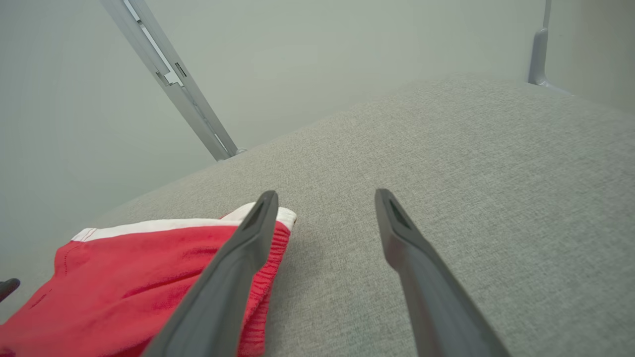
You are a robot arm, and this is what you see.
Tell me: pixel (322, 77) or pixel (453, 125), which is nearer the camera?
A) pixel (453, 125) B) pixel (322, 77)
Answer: A) pixel (453, 125)
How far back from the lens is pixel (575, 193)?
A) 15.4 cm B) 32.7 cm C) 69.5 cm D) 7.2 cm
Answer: A) 15.4 cm
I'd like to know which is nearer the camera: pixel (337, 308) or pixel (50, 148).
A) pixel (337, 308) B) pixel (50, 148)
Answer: A) pixel (337, 308)
